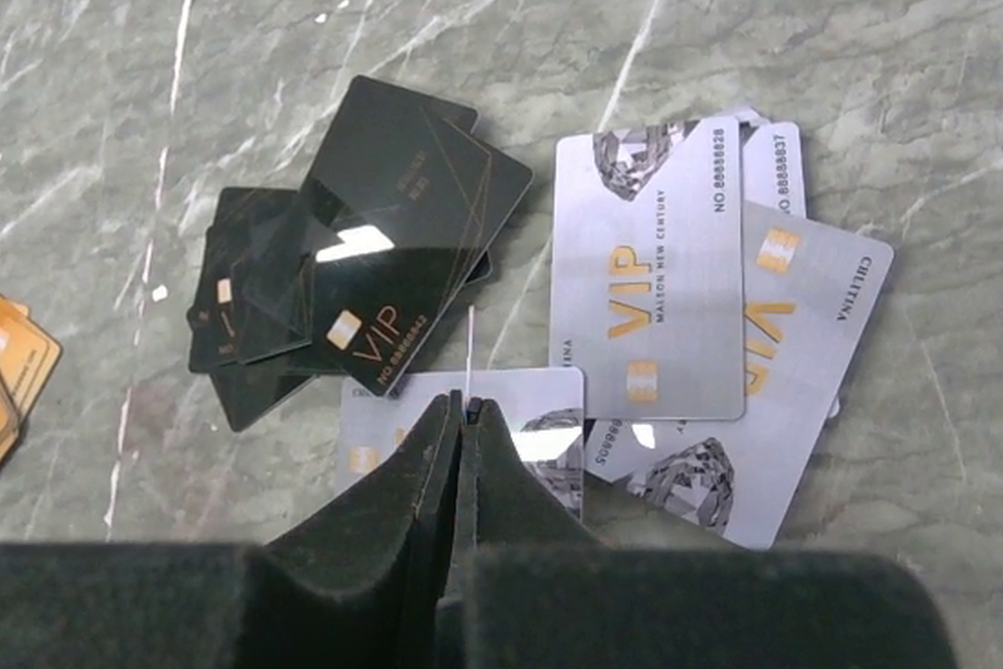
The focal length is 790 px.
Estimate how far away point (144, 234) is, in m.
0.313
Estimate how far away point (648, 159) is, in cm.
23.2
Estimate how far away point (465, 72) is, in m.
0.272
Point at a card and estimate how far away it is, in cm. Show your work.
Pixel: (644, 216)
Opposite edges: (645, 129), (648, 419)
Size in the image = sqrt((648 - 645)^2 + (419 - 129)^2) = 290 px
True size ≈ 8.6 cm
Depth = focal length * true size / size in the image = 790 * 8.6 / 290 = 23.4 cm
